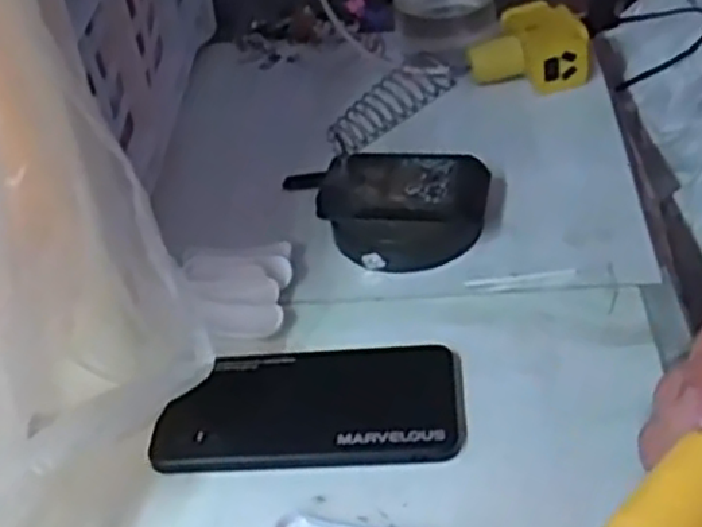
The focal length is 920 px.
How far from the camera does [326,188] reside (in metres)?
0.607

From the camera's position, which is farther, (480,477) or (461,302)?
(461,302)

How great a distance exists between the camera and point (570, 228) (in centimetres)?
59.4

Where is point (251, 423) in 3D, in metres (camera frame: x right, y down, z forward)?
(-0.052, 0.084, 0.482)

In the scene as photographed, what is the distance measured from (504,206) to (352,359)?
0.169 metres

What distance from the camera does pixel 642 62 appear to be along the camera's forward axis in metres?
0.828

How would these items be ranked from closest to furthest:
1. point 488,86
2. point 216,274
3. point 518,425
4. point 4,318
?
point 4,318, point 518,425, point 216,274, point 488,86

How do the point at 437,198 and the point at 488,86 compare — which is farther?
the point at 488,86

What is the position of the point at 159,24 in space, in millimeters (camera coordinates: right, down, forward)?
(-153, -191, 725)

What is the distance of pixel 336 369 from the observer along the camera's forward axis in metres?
0.513

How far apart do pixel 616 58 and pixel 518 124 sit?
19.9cm

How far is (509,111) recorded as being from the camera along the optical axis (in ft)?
2.298

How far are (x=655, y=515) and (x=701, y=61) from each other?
27.09 inches

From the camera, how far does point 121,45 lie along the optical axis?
60.8 centimetres

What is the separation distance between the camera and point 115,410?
0.428 metres

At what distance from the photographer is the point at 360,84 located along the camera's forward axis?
78.5 cm

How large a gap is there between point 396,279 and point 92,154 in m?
0.209

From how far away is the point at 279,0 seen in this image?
3.039 feet

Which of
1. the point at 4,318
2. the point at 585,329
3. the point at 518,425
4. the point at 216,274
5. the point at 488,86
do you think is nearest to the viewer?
the point at 4,318

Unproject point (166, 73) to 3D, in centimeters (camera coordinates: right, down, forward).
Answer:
(-14.9, -15.3, 73.0)

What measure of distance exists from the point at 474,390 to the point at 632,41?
0.451m

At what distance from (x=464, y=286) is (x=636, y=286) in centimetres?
10.1
